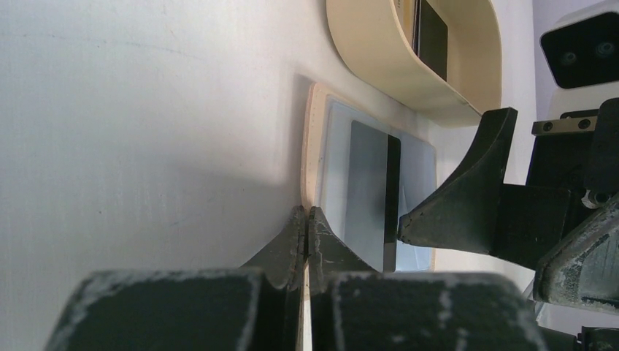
From this vantage point, how far off is the dark card @ 368,190?
Options: 27.7 centimetres | 18.4 centimetres | 12.2 centimetres
Answer: 18.4 centimetres
Would the tan oval tray @ 379,66 be farther from the viewpoint than the point at 62,121?
Options: Yes | No
Answer: Yes
Please tell me the depth of the tan card holder @ 311,139 as seen from the camera.
Options: 15.3 centimetres | 7.1 centimetres
Answer: 15.3 centimetres
Where along the depth axis is the point at 559,232, counting from the camera?
Options: 7.5 centimetres | 17.6 centimetres | 4.9 centimetres | 11.5 centimetres
Answer: 17.6 centimetres
Give me the depth of the point at 123,191.
Options: 19.8 centimetres | 5.2 centimetres | 10.1 centimetres
Answer: 10.1 centimetres
Okay, the light blue card @ 336,168 versus the point at 531,114: which one's closer to the camera?
Options: the light blue card @ 336,168 | the point at 531,114
Answer: the light blue card @ 336,168
So how far is the light blue card @ 336,168 from the tan card holder @ 311,139?
Answer: 2.2 centimetres
What's the distance to the point at 44,278 from the camera position?
Options: 5.9 centimetres | 8.7 centimetres
Answer: 8.7 centimetres
